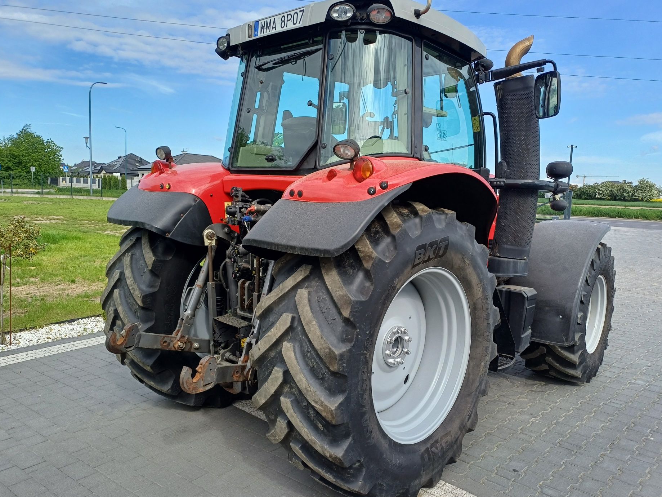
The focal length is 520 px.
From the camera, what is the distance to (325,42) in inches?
128

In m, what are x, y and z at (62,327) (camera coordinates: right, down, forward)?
(-3.12, 0.92, 6.03)

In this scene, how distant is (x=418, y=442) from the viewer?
2.84m

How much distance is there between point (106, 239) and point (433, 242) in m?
13.4

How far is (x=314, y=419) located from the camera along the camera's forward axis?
2391 mm

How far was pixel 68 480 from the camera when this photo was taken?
291 centimetres

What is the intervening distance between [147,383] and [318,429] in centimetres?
185

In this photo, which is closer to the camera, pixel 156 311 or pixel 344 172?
pixel 344 172

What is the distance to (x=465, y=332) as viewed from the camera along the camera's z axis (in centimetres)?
321

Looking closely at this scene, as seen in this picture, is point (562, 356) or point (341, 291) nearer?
point (341, 291)

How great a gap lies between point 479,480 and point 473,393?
19.3 inches

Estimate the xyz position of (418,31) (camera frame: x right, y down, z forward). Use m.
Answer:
(0.55, -1.37, 3.32)

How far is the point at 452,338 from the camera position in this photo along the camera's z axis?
3.27 m

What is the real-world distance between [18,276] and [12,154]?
2156 inches

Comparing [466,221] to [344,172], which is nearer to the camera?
[344,172]

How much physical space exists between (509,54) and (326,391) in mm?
3015

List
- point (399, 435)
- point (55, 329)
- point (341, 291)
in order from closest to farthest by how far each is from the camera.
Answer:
point (341, 291)
point (399, 435)
point (55, 329)

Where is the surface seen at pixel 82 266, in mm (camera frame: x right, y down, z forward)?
(-4842, 351, 10138)

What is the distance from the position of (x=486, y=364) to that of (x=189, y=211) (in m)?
2.13

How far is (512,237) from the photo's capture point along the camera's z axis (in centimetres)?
410

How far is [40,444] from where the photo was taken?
10.9 ft

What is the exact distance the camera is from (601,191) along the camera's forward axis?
54131mm

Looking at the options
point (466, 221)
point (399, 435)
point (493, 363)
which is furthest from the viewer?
point (493, 363)
